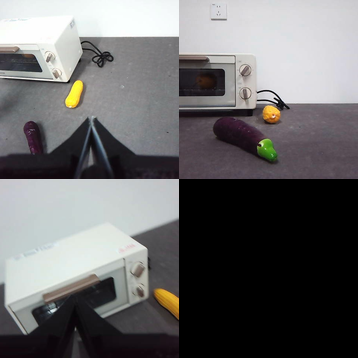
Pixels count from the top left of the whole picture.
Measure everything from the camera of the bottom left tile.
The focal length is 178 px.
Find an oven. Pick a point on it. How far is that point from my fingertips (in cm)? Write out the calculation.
Where the fingertips would meet: pixel (76, 306), depth ≈ 12.3 cm
Oven: pixel (64, 259), depth ≈ 47.7 cm
Forward = object depth − fingertip depth = 47.7 − 12.3 = 35.4 cm
Right of the fingertips ≈ -2.9 cm
Down from the fingertips ≈ -4.0 cm
Total distance = √(forward² + right² + down²) = √(35.4² + (-2.9)² + (-4.0)²) = 35.7 cm
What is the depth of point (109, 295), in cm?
48.6
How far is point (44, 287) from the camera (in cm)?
40.5
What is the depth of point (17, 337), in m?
0.057
